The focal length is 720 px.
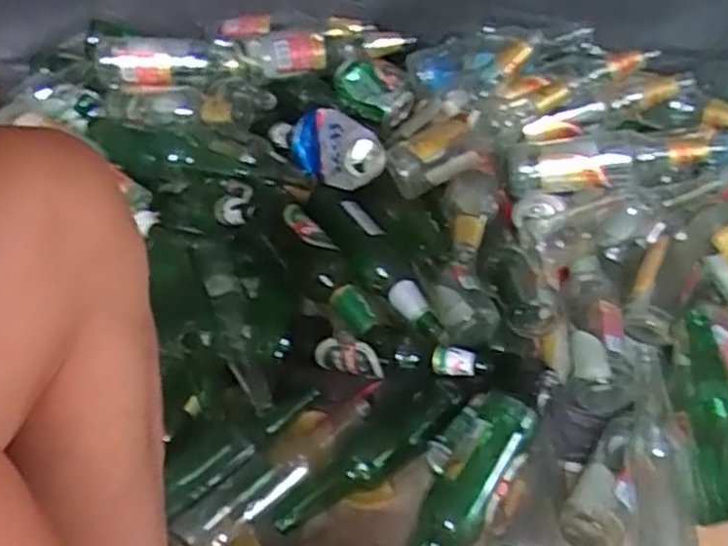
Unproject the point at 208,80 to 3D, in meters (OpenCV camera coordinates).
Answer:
(-0.228, -0.282, 1.079)

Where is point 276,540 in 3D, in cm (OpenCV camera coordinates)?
(-9.4, 28.8, 78.5)

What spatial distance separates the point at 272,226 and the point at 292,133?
0.136m

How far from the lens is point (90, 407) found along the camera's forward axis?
426 mm

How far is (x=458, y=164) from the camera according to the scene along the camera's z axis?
0.922 m

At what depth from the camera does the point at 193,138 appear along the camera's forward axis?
39.67 inches

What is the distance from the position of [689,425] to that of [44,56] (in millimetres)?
1095

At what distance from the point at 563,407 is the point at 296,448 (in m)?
0.332

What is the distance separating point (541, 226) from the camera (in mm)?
907

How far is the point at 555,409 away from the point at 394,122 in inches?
17.51

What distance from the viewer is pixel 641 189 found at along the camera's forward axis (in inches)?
35.31

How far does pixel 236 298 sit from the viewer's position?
1030 millimetres

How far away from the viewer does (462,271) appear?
87.1 centimetres

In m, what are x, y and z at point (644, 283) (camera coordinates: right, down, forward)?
(0.348, 0.013, 0.876)

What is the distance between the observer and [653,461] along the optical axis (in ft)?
2.464

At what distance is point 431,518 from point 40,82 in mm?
901

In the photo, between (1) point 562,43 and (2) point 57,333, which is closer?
(2) point 57,333

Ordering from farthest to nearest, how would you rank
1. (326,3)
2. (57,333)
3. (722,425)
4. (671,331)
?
(326,3)
(671,331)
(722,425)
(57,333)

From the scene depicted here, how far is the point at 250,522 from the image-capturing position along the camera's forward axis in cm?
79.0

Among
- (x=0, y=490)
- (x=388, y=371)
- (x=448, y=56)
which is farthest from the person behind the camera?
(x=448, y=56)

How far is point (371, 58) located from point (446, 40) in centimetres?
12.5

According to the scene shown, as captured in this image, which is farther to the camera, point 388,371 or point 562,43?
point 562,43
